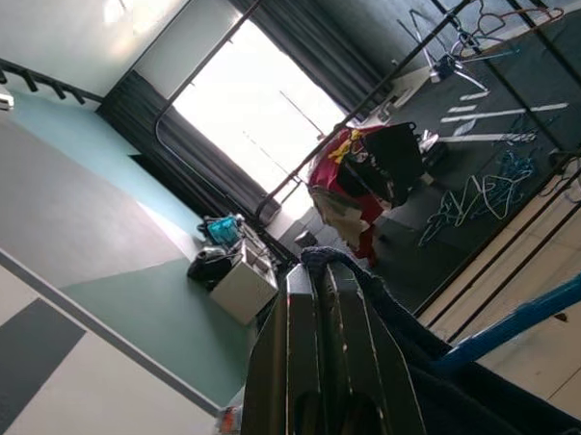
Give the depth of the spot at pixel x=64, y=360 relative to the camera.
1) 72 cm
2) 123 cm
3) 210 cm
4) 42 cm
2
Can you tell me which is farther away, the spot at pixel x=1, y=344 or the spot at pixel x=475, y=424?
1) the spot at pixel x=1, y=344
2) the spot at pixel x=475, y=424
1
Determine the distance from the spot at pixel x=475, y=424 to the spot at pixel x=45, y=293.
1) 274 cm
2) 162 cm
2
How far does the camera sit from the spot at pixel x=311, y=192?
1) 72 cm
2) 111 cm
2
